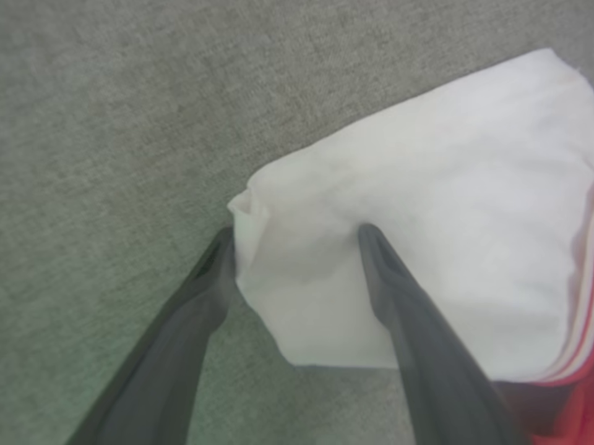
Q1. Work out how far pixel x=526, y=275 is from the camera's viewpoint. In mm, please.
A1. ~110mm

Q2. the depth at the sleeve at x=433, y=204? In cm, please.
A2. ~10.4cm

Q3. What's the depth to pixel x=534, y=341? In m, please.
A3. ~0.108m

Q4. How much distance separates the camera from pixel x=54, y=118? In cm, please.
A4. ~8.5cm

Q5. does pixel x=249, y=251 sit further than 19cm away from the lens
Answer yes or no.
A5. No

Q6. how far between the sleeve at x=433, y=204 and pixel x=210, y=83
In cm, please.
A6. ~8.3cm

